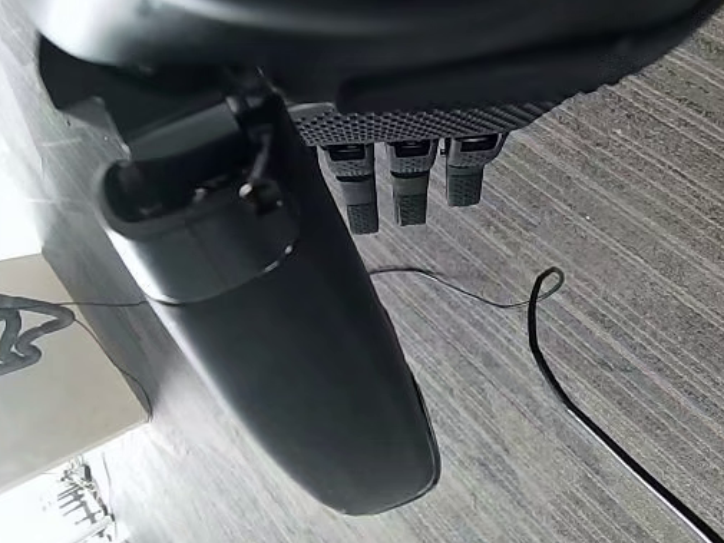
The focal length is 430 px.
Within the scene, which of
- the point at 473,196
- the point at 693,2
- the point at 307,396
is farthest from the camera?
the point at 473,196

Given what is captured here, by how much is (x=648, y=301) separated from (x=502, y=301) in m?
0.198

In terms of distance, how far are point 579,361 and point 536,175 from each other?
28.3 cm

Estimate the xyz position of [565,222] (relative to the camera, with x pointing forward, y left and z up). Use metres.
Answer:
(0.603, -0.286, 0.069)

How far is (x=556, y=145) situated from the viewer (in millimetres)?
588

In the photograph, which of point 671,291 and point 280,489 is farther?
point 280,489

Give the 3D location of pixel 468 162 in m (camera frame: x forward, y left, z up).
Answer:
(0.140, -0.035, 0.035)

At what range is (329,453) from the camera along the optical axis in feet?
0.255

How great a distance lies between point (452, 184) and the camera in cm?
16.1

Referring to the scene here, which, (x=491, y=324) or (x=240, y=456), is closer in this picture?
(x=491, y=324)

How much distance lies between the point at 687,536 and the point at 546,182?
54.4 centimetres

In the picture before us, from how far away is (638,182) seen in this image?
0.540 meters

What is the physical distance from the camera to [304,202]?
6.4 centimetres

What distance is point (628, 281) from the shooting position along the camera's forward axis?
573 millimetres

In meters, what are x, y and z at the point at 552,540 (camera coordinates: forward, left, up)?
(0.739, -0.330, -0.466)

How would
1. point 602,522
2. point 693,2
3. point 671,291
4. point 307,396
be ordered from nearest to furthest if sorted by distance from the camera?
point 693,2 < point 307,396 < point 671,291 < point 602,522

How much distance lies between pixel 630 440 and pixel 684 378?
125 mm

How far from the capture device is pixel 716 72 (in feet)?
1.555

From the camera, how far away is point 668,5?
49 mm

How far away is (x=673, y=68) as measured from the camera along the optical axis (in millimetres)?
494

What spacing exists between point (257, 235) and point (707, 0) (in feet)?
0.203

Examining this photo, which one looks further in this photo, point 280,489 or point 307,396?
point 280,489

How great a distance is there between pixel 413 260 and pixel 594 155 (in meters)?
0.327
